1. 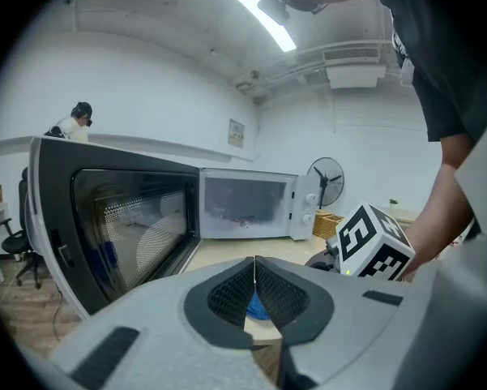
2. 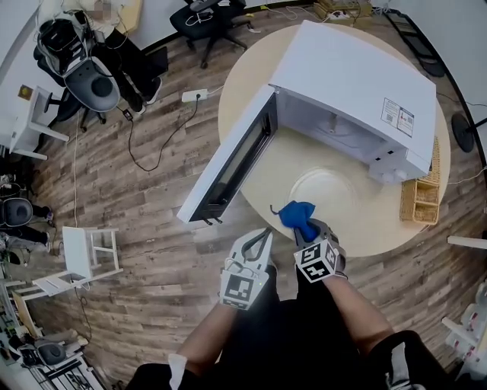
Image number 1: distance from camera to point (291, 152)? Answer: 2.38 m
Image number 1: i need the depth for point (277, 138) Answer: 2.56 m
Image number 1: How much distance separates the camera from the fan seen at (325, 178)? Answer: 1.69 m
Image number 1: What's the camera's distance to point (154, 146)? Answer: 1.48 m
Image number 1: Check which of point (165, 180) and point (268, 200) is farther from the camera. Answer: point (268, 200)
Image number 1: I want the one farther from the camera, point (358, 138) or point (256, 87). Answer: point (256, 87)
